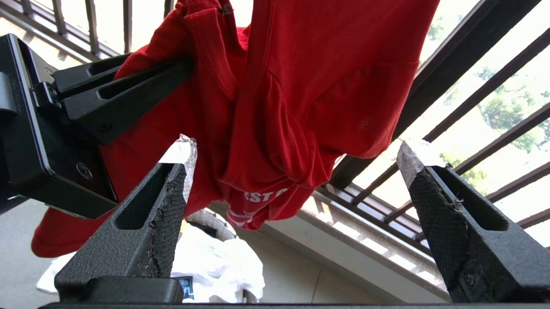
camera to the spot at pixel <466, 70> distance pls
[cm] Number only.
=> 57.6
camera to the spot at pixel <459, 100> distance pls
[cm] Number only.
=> 61.1
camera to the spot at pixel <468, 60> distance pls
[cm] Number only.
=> 56.7
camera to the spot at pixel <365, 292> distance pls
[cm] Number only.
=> 111.1
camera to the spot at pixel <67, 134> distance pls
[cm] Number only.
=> 14.2
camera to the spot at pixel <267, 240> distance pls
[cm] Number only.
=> 112.3
